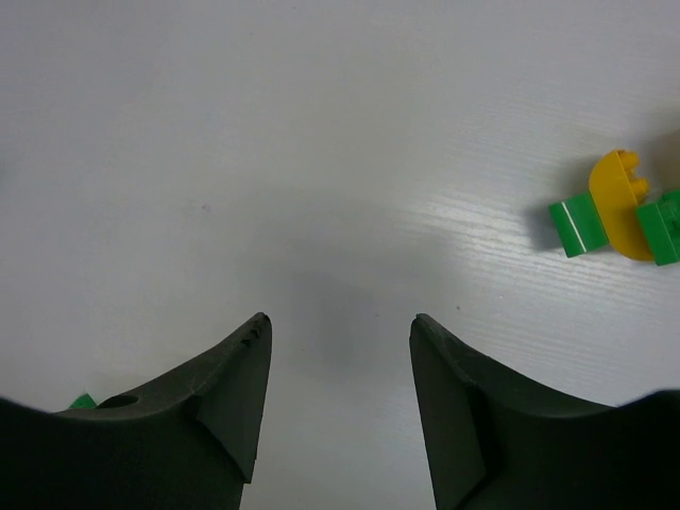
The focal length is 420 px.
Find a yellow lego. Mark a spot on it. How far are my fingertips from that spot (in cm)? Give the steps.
Where the fingertips would meet: pixel (339, 323), depth: about 14.9 cm
Yellow lego: pixel (617, 191), depth: about 22.2 cm
Forward = object depth - fingertip depth = 22.2 - 14.9 = 7.3 cm
Right of the fingertips: about 14.8 cm
Down from the fingertips: about -5.9 cm
Distance = sqrt(forward^2 + right^2 + down^2) = sqrt(7.3^2 + 14.8^2 + (-5.9)^2) = 17.5 cm
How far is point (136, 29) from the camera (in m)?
0.324
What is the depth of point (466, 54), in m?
0.275
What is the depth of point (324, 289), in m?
0.301
